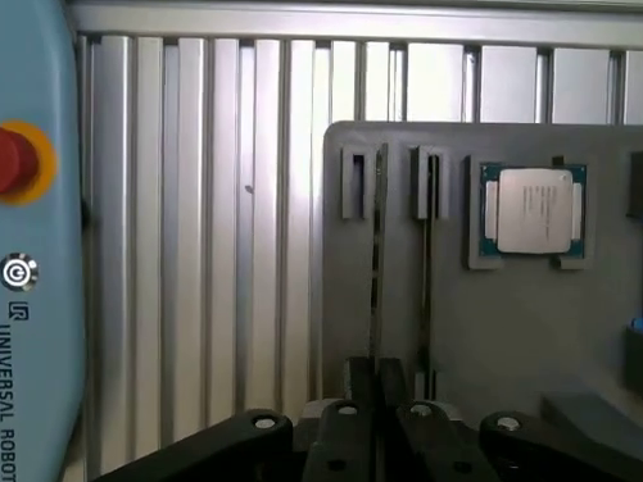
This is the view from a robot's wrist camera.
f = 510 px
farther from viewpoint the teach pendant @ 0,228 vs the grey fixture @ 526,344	grey fixture
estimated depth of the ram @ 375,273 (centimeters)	26.2
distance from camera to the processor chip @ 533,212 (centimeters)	24.6
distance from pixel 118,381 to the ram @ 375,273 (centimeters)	15.0
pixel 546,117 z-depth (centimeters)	26.6
